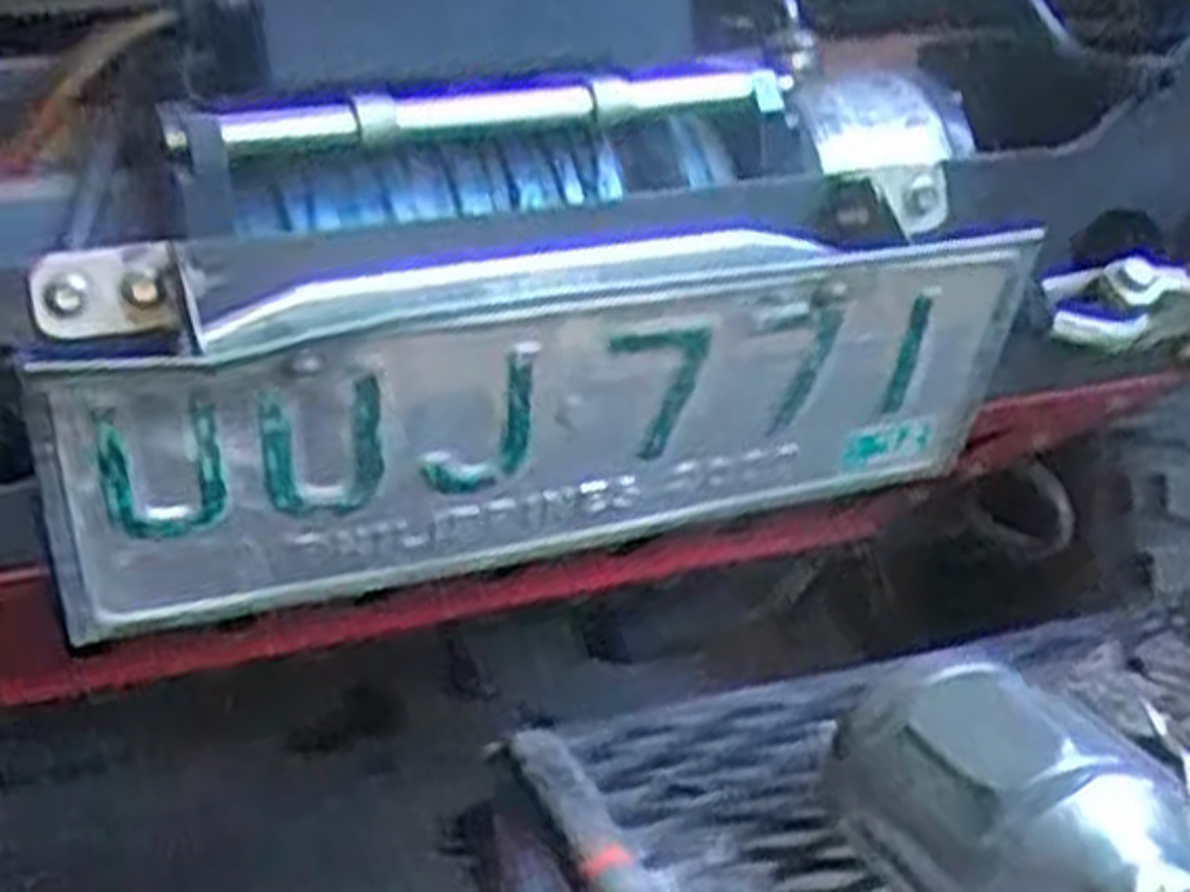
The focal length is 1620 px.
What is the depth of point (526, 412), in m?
0.64
